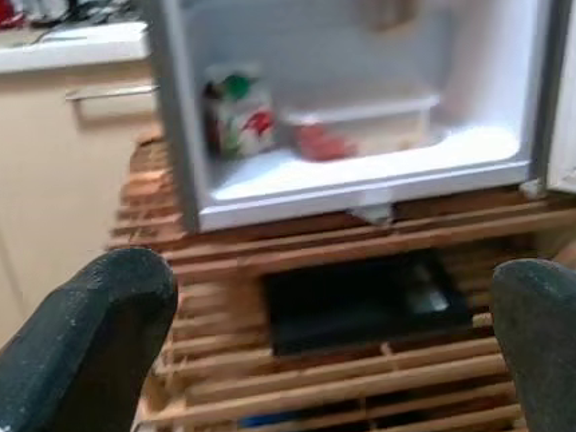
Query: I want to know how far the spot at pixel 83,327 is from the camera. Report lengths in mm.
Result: The depth is 68 millimetres.
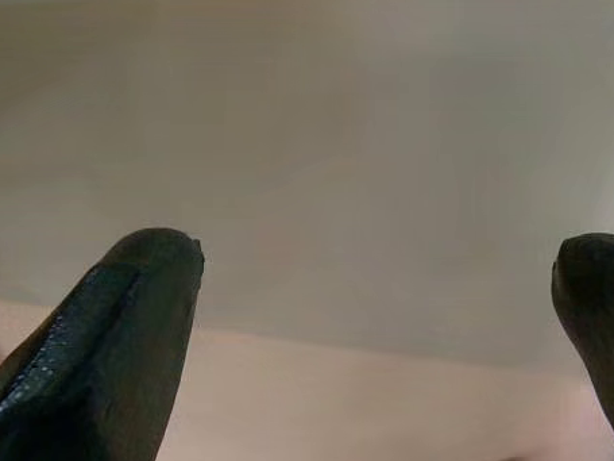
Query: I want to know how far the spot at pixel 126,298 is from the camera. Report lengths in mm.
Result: The depth is 72 millimetres.
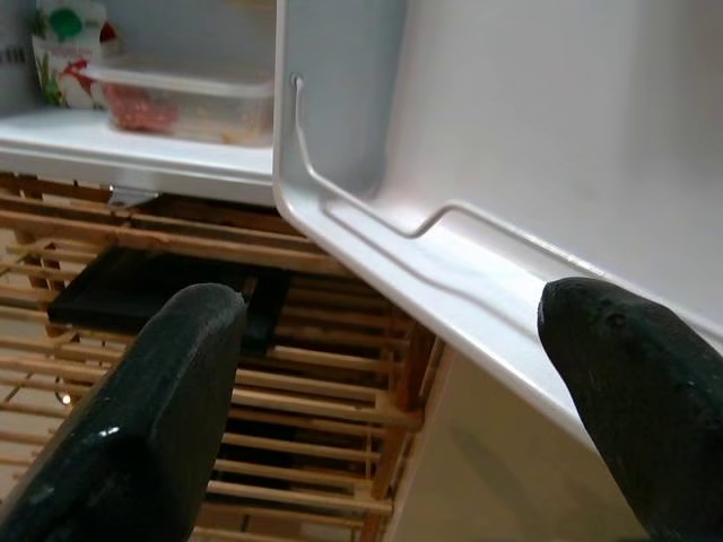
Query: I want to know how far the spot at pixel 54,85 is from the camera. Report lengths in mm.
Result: The depth is 494 millimetres.
